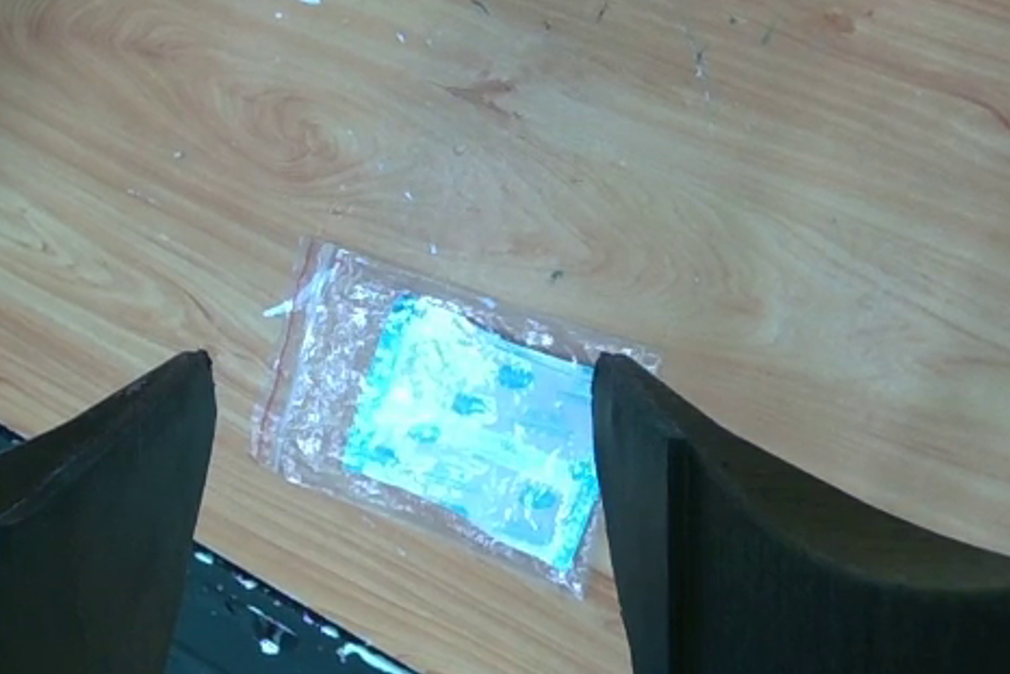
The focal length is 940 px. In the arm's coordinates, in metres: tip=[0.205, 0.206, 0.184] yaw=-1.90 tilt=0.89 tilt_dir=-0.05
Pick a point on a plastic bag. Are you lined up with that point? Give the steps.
Plastic bag: at (423, 415)
Where the gripper would land if it went straight down: (587, 301)
Gap right in the picture ~ -0.056 m
Gap up in the picture ~ -0.040 m
Picture right, in the arm's axes = (cos(yaw), sin(yaw)) = (cos(-1.90), sin(-1.90)) = (-0.323, -0.946)
Picture up, in the arm's axes = (-sin(yaw), cos(yaw)) = (0.946, -0.323)
Move = gap right * picture right + gap up * picture up = -0.056 * (-0.323, -0.946) + (-0.040) * (0.946, -0.323) = (-0.020, 0.066) m
Goal = tip + move = (0.205, 0.206) + (-0.020, 0.066) = (0.185, 0.272) m
Length of the move = sqrt((-0.020)**2 + 0.066**2) = 0.069 m
Lined up (within 0.02 m)? 0.069 >= 0.02, so no
